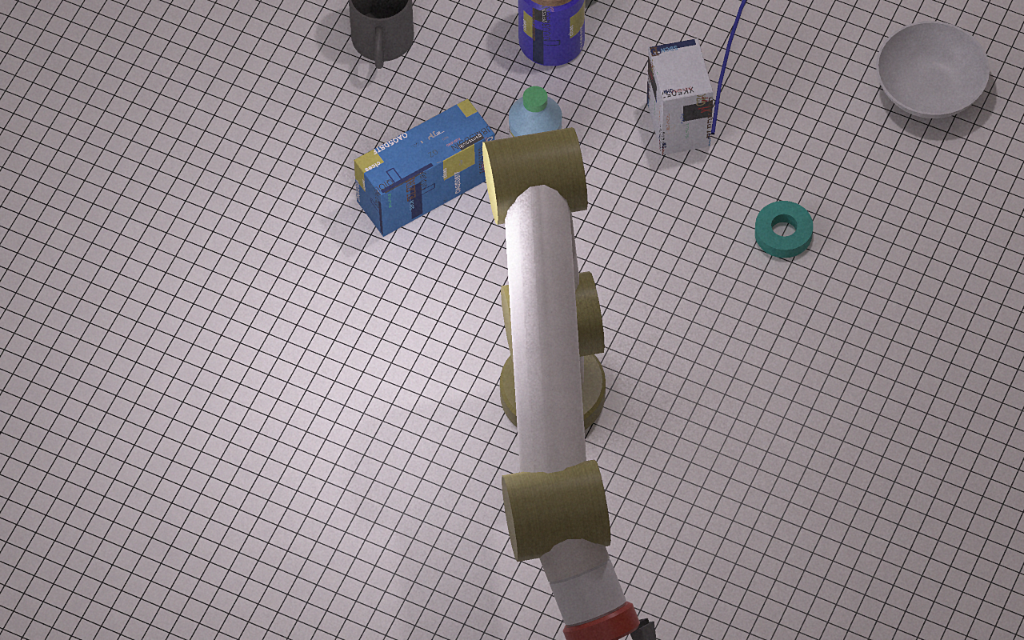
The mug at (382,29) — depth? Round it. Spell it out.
five hundred nineteen centimetres
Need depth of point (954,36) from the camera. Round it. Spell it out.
five hundred twenty-three centimetres
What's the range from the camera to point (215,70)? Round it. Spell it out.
five hundred twenty-six centimetres
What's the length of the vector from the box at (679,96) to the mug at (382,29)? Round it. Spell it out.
thirty-nine centimetres
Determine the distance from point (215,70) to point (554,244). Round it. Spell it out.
seventy-three centimetres
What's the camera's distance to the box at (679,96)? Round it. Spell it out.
five hundred eight centimetres
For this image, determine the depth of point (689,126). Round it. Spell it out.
five hundred fourteen centimetres
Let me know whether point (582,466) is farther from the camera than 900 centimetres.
nope
